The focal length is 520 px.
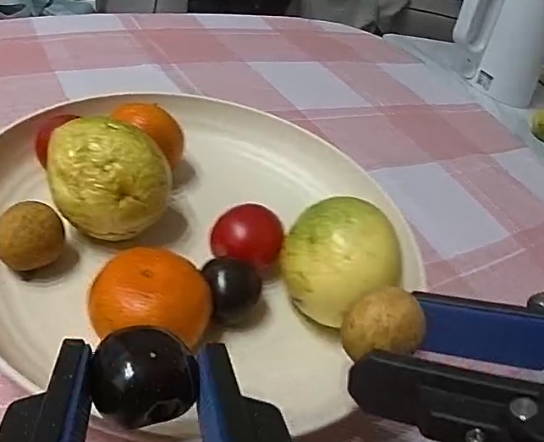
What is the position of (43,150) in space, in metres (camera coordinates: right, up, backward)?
(-0.102, 0.033, -0.218)

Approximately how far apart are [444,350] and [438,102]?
12.89 inches

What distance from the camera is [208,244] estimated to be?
222 millimetres

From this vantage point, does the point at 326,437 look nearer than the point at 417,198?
Yes

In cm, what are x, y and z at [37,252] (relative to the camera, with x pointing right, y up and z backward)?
(-8.4, -1.2, -17.4)

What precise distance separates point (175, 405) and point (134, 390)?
0.037ft

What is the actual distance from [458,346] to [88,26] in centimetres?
37.0

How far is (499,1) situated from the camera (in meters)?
0.702

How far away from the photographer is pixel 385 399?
0.131 metres

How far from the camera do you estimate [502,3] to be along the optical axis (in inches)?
27.68

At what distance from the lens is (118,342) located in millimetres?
112

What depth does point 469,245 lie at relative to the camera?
0.285 meters

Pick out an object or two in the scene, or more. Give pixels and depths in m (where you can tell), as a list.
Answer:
- cream plate (6, 191)
- dark plum (232, 289): 0.184 m
- white kettle (509, 30): 0.716 m
- brown longan (29, 238): 0.170 m

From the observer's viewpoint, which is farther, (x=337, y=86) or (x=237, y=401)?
(x=337, y=86)

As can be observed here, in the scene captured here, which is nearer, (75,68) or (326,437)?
(326,437)

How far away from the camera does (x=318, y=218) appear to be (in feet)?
0.619

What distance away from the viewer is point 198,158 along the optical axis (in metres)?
0.263

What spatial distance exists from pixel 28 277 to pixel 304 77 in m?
0.283
